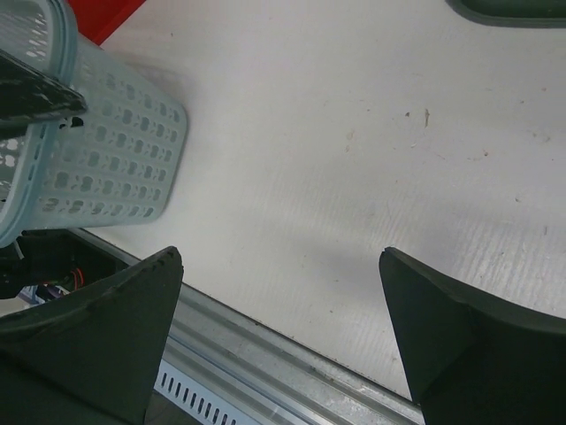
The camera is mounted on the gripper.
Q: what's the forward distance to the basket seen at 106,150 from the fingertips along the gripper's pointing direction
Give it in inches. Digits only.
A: 6.0
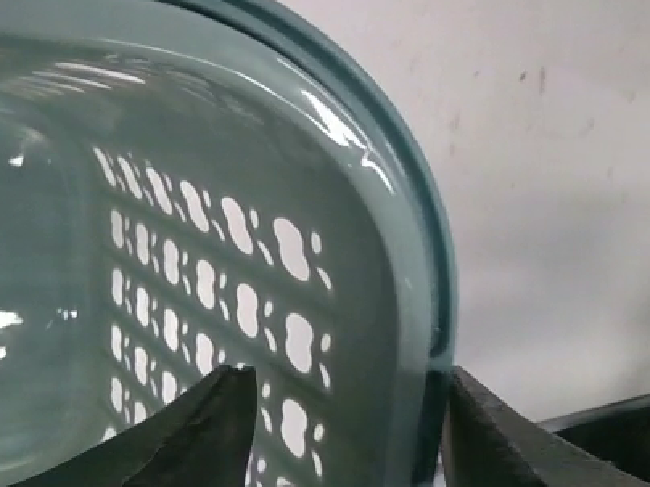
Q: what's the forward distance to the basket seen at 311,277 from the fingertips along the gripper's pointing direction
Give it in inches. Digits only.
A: 0.5
